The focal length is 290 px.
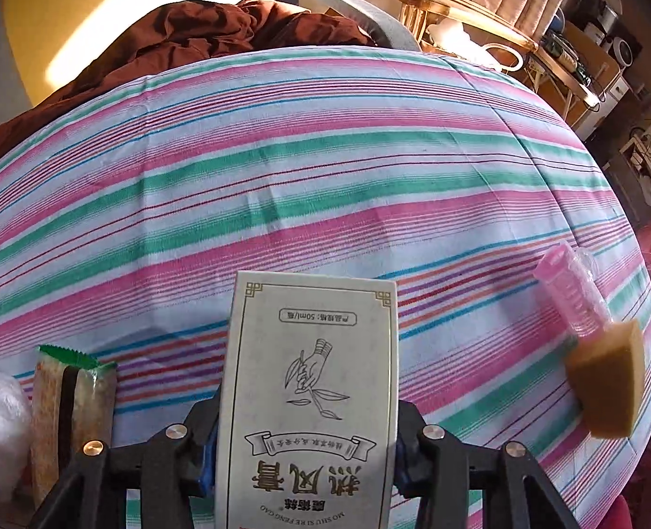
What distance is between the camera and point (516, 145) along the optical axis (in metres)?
0.229

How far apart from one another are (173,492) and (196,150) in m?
0.186

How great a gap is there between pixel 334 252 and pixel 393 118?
0.132 meters

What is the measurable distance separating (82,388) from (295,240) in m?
0.130

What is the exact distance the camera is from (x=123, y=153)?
0.163 m

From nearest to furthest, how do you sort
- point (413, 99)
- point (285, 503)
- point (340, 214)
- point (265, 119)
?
point (285, 503)
point (340, 214)
point (265, 119)
point (413, 99)

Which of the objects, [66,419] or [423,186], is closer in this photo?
[66,419]

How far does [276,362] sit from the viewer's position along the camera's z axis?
7.8 centimetres

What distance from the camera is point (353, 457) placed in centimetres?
6.9

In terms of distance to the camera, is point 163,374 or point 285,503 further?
point 163,374

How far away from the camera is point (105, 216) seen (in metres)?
0.142

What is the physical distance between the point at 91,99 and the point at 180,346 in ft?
0.940

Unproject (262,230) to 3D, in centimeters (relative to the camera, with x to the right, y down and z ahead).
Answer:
(-3.3, -1.8, 15.1)

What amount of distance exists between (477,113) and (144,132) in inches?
11.77

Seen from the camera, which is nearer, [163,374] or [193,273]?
[163,374]

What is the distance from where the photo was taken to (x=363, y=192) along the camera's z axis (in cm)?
17.0

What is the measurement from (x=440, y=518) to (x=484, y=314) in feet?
0.420

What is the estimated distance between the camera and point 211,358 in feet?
0.397

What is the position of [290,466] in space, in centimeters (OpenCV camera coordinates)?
(-0.9, 5.5, 6.6)

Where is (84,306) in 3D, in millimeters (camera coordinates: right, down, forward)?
(-133, 19, 119)

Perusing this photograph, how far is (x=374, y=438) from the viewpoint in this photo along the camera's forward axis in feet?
0.235

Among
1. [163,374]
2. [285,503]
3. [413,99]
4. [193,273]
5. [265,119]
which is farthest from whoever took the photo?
[413,99]

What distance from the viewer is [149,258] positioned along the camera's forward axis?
0.447 feet
